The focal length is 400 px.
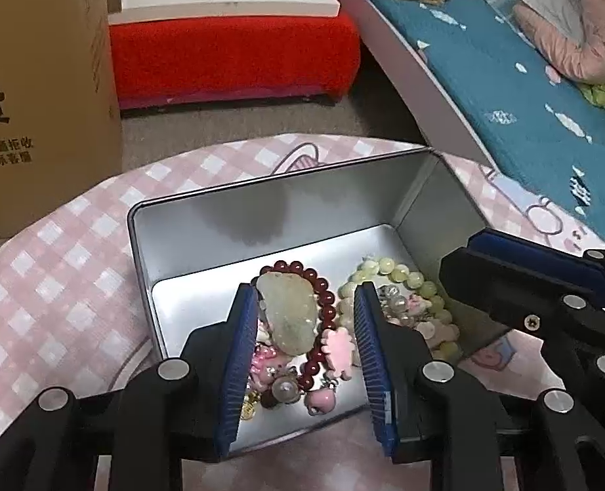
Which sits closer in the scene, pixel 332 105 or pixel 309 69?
pixel 309 69

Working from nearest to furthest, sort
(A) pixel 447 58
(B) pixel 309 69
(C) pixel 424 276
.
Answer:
1. (C) pixel 424 276
2. (A) pixel 447 58
3. (B) pixel 309 69

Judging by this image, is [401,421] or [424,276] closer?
[401,421]

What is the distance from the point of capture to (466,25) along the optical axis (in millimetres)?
1094

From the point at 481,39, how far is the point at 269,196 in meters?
1.226

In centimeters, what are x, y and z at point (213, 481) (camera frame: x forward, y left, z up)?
(15.5, 3.9, -10.6)

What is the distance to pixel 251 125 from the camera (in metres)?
1.274

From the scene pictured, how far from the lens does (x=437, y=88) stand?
0.912 meters

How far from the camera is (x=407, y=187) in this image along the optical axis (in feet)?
0.687

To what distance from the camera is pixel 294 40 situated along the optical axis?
1.084m

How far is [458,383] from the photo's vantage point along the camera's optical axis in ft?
0.252

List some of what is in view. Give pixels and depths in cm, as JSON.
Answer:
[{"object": "pale green oval jade pendant", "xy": [286, 312], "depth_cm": 19.3}]

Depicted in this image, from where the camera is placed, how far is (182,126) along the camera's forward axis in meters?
1.214

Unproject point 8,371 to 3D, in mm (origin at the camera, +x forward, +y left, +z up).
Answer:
(156, 144, -68)

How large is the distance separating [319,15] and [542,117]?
71.2cm

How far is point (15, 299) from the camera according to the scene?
17.6 centimetres

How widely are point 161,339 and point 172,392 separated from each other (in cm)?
5.9

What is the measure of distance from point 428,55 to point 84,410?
1.090 meters
